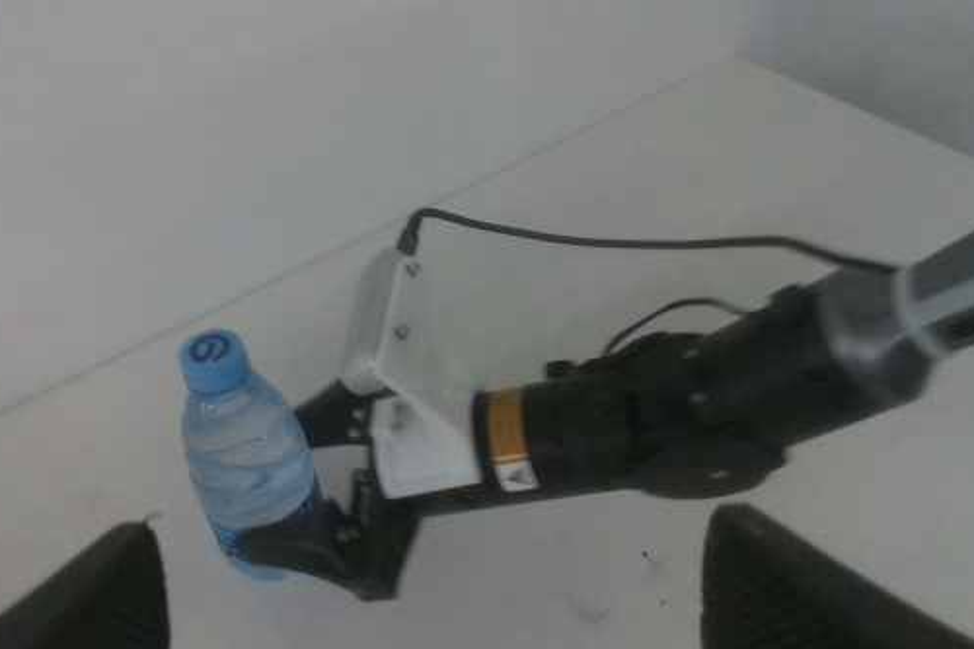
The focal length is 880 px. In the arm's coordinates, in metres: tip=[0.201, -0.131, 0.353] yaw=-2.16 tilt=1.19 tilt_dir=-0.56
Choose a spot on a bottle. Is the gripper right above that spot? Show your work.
Bottle: at (248, 468)
Where the gripper would land: below the image
Gap right in the image ≈ -0.106 m
Gap up in the image ≈ 0.212 m
Image right, in the arm's axes = (cos(yaw), sin(yaw)) = (cos(-2.16), sin(-2.16)) = (-0.556, -0.831)
Image up, in the arm's axes = (-sin(yaw), cos(yaw)) = (0.831, -0.556)
Move = gap right × image right + gap up × image up = -0.106 × (-0.556, -0.831) + 0.212 × (0.831, -0.556) = (0.235, -0.030) m
Goal = tip + move = (0.201, -0.131) + (0.235, -0.030) = (0.436, -0.161) m
Distance to move = √(0.235² + (-0.030)²) = 0.237 m
Lined up (within 0.02 m)? 0.237 ≥ 0.02, so no
